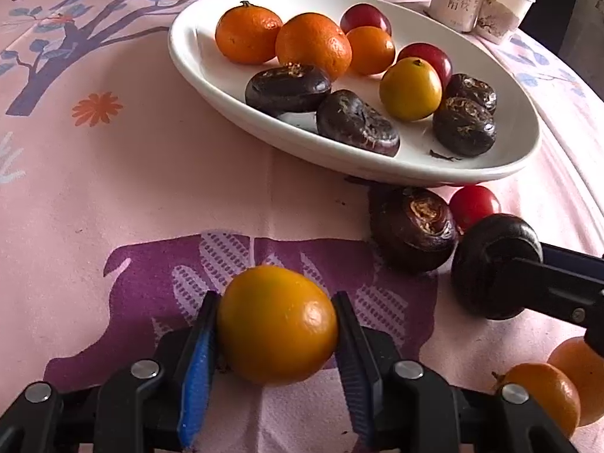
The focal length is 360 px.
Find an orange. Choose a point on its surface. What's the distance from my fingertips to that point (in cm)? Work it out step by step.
Where the fingertips would meet: at (274, 307), depth ≈ 13.1 cm
Orange: at (278, 331), depth ≈ 9.4 cm
Ahead = object depth - fingertip depth = 9.4 - 13.1 = -3.7 cm
Right of the fingertips ≈ 0.1 cm
Down from the fingertips ≈ -0.3 cm
Distance = sqrt(ahead^2 + right^2 + down^2) = sqrt((-3.7)^2 + 0.1^2 + (-0.3)^2) = 3.7 cm
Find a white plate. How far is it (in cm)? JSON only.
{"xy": [314, 149], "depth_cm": 13.8}
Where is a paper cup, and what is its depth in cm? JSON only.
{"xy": [503, 11], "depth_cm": 33.9}
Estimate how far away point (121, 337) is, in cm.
11.7
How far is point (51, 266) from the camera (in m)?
0.129
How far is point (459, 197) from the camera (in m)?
0.154
